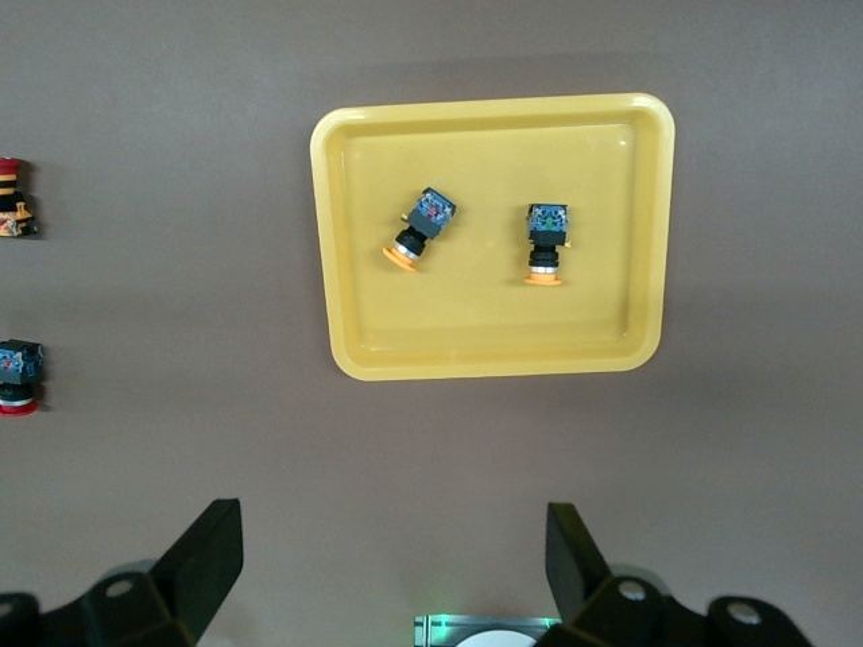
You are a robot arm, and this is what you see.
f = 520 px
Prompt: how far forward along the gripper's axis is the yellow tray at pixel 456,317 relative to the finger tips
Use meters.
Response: Approx. 0.394m.

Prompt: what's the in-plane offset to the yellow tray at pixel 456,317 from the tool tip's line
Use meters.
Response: Move 0.037m to the right and 0.023m up to align with the yellow tray at pixel 456,317.

